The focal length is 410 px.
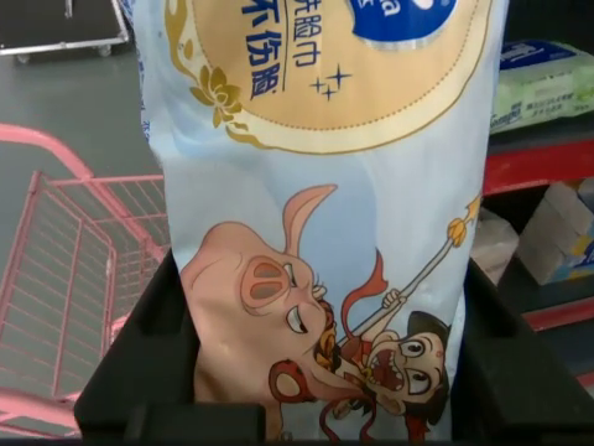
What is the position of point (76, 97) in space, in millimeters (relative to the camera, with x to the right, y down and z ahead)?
(-1125, -637, 2035)

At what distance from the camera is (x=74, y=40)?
2108mm

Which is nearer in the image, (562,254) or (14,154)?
(562,254)

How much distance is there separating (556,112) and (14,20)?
95.79 inches

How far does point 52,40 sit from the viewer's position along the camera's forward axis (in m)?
2.076

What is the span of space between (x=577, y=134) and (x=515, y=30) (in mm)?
232

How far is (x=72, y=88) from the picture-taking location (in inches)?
81.87

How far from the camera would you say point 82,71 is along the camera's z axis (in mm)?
2175

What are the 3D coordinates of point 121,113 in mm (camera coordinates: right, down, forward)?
(-854, -530, 1956)

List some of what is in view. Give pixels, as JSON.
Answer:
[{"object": "pale blue pack", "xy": [318, 186]}]

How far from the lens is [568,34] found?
1.849 ft

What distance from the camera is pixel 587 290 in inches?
31.49

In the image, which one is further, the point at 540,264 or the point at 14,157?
the point at 14,157

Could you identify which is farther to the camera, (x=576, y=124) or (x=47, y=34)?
(x=47, y=34)

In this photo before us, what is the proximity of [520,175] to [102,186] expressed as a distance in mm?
604

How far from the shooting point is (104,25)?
2105 millimetres

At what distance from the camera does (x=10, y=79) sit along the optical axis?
2.110 metres

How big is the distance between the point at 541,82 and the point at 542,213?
1.446ft
